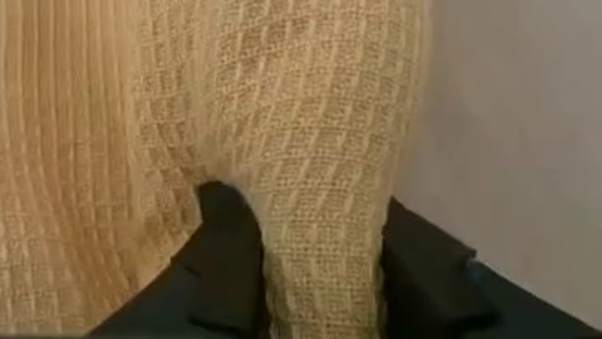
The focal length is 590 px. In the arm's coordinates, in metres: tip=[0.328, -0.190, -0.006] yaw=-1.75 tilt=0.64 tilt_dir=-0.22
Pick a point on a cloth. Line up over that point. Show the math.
Cloth: at (317, 242)
Spot straight below the gripper: (303, 223)
Error right in the picture ≈ -0.001 m
Error up in the picture ≈ -0.006 m
Picture right, in the arm's axes = (cos(yaw), sin(yaw)) = (cos(-1.75), sin(-1.75)) = (-0.178, -0.984)
Picture up, in the arm's axes = (-sin(yaw), cos(yaw)) = (0.984, -0.178)
Move = error right × picture right + error up × picture up = -0.001 × (-0.178, -0.984) + (-0.006) × (0.984, -0.178) = (-0.006, 0.002) m
Goal = tip + move = (0.328, -0.190) + (-0.006, 0.002) = (0.322, -0.188) m
Length of the move = √((-0.006)² + 0.002²) = 0.006 m
Lined up before moving (within 0.02 m)? 0.006 < 0.02, so yes
